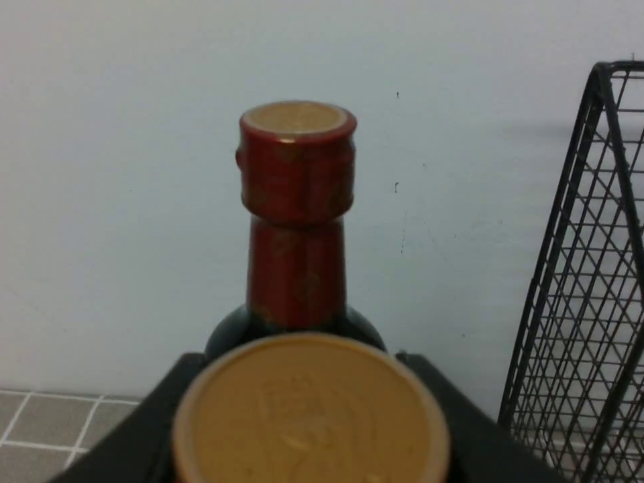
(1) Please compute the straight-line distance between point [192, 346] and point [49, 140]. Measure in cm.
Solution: It comes to 15.1 centimetres.
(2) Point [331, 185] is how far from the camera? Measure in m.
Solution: Depth: 0.150 metres.
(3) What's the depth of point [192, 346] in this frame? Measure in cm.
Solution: Point [192, 346] sits about 38.2 centimetres away.
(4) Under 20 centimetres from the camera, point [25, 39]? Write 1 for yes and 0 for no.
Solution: 0
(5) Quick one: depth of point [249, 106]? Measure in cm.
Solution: The camera is 29.8 centimetres from point [249, 106].
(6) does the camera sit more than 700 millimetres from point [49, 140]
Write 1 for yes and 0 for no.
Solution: 0
